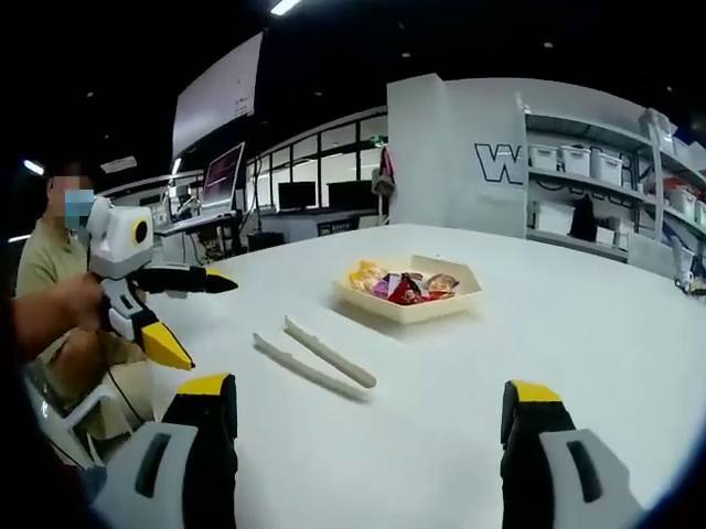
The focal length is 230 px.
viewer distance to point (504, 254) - 60.5 cm
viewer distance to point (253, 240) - 252.2 cm
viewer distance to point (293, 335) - 24.5 cm
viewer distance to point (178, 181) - 412.0 cm
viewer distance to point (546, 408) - 6.1 cm
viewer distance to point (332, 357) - 20.0 cm
